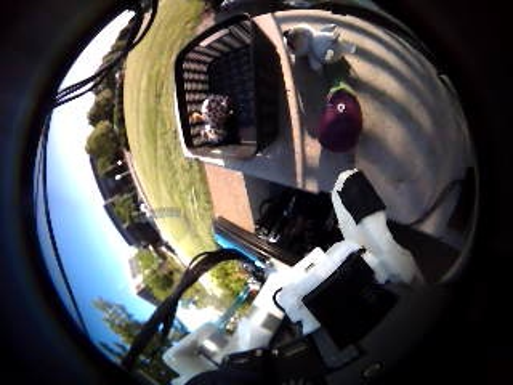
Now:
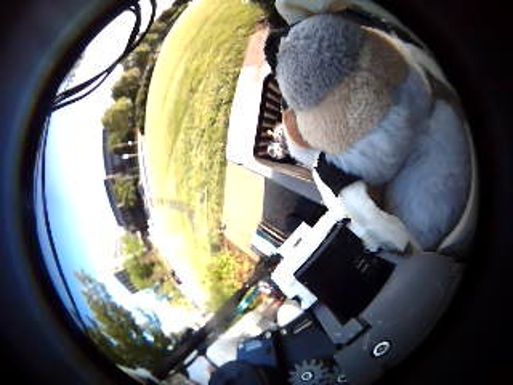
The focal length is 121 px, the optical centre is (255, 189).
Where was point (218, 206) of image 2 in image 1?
[209, 204]
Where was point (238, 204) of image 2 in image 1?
[224, 198]
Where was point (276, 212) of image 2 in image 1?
[261, 199]
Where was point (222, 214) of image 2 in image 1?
[213, 210]
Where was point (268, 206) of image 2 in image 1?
[252, 194]
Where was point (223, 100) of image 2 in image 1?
hidden
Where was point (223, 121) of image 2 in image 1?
hidden
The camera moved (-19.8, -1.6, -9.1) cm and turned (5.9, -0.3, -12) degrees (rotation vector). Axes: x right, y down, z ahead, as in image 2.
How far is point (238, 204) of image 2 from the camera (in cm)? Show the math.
Match in image 1: (224, 198)
Lens distortion: small
With the camera's turn undone = (224, 198) rotated by (-5.9, 0.3, 12) degrees = (222, 204)
Shift in x = 222 − 238 = -16 px
Pixels from centre = 222 − 255 = -33 px
Depth = (focal length × move right − pixels from centre × move ahead) / shift = (121 × (-19.8) − (-33) × (-9.1)) / (-16) = (-2395.8 − 300.3) / (-16) = -2696.1 / (-16) = 168.5 cm
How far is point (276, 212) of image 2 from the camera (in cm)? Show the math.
Match in image 1: (261, 199)
Lens distortion: small
With the camera's turn undone = (261, 199) rotated by (-5.9, 0.3, 12) degrees = (258, 213)
Shift in x = 258 − 276 = -18 px
Pixels from centre = 258 − 255 = 3 px
Depth = (focal length × move right − pixels from centre × move ahead) / shift = (121 × (-19.8) − 3 × (-9.1)) / (-18) = (-2395.8 − (-27.3)) / (-18) = -2368.5 / (-18) = 131.6 cm
